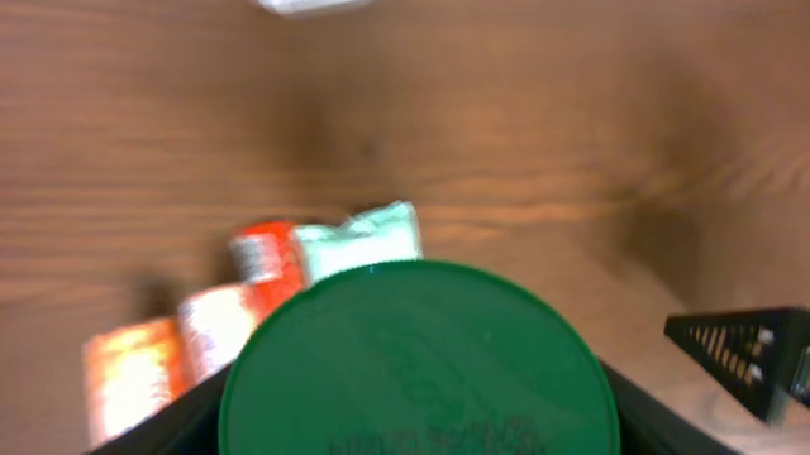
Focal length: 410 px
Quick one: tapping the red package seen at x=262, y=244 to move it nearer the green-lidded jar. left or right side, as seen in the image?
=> Left
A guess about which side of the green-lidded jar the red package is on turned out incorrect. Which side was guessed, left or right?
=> Right
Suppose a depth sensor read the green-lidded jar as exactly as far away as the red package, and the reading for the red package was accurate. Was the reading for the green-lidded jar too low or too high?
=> Too high
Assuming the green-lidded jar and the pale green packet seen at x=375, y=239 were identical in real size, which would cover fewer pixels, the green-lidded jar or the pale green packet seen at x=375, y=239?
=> The pale green packet
